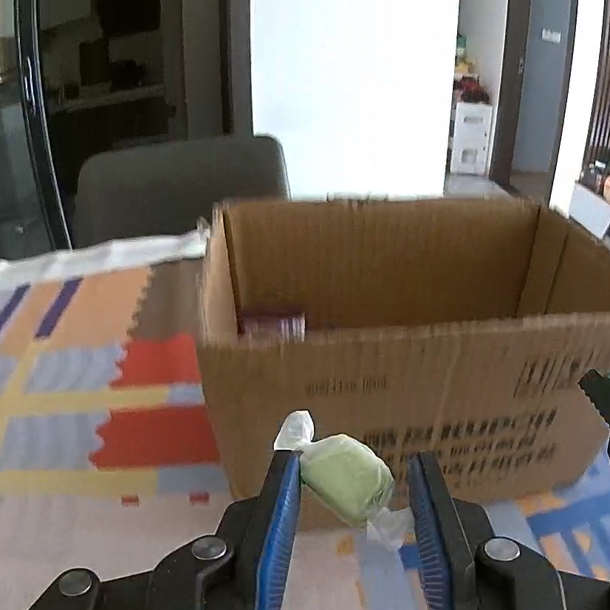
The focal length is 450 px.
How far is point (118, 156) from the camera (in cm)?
62.9
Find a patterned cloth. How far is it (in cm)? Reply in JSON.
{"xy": [49, 439], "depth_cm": 29.6}
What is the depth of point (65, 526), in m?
0.240
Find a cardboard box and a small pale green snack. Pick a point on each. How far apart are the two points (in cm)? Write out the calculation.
Cardboard box: at (464, 365), depth ≈ 18.2 cm
Small pale green snack: at (345, 473), depth ≈ 11.8 cm
Offset across the image ≈ 5.4 cm
Depth offset = 18.2 − 11.8 = 6.4 cm
Total distance = √(offset across the image² + depth offset²) = √(5.4² + 6.4²) = 8.4 cm
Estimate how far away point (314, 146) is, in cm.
123.8
